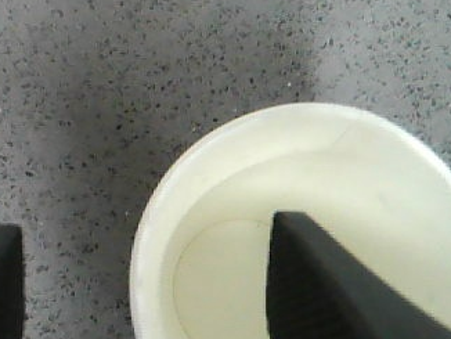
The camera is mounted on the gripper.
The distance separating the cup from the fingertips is 4 inches.
